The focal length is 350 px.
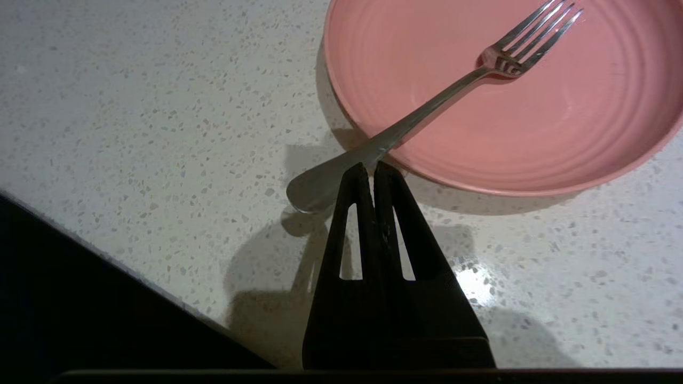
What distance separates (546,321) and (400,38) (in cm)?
16.7

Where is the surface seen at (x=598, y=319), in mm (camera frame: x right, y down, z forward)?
(115, 54, 150)

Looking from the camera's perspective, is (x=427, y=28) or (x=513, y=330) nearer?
(x=513, y=330)

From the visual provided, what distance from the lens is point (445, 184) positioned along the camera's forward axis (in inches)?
6.21

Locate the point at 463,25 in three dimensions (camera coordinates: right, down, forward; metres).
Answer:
(0.075, -0.102, 0.204)

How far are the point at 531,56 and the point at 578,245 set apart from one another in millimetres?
106

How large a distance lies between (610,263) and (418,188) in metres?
0.09

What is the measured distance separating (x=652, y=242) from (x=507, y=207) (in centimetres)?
6.7

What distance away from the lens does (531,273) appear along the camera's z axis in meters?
0.16

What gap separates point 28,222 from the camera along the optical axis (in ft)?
0.64

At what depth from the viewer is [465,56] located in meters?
0.20

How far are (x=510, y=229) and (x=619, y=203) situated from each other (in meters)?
0.06

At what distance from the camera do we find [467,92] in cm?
18.8

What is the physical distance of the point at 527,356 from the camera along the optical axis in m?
0.15

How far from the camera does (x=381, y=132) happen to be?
0.559 feet

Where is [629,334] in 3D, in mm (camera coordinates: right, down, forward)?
(126, 59, 147)

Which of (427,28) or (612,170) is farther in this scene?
(427,28)

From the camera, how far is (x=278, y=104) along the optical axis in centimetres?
20.3

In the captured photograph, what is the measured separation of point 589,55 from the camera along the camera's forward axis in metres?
0.19

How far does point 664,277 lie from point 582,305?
0.04 m
